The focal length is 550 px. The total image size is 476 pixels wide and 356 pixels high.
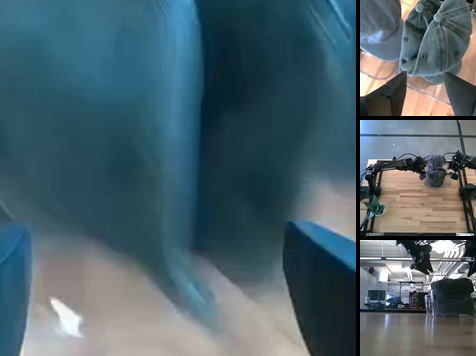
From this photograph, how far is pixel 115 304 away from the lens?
0.30m

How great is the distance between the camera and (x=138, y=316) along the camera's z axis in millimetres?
303

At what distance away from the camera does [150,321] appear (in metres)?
0.30

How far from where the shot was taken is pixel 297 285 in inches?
4.08

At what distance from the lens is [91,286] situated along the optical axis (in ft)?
0.98

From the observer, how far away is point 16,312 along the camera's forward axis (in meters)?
0.09
